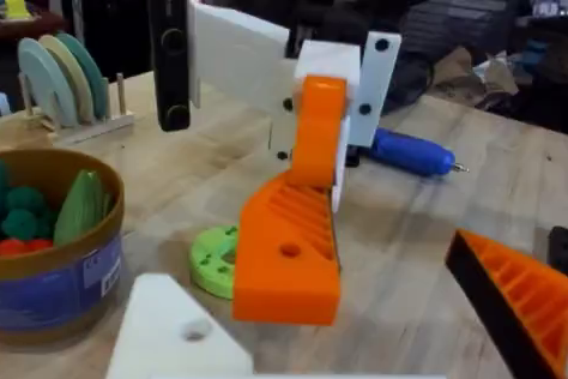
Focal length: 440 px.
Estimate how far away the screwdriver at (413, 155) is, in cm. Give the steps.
Actual span ≈ 4.8 cm
Edge pixels: (408, 172), (419, 138)
Apparent span = √((419 − 408)² + (172 − 138)²) = 36 px
Distance = focal length × actual span ÷ apparent span = 440 × 4.8 ÷ 36 = 58.7 cm
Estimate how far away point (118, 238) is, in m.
0.32
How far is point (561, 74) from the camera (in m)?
1.58
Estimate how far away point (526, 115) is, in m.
1.64
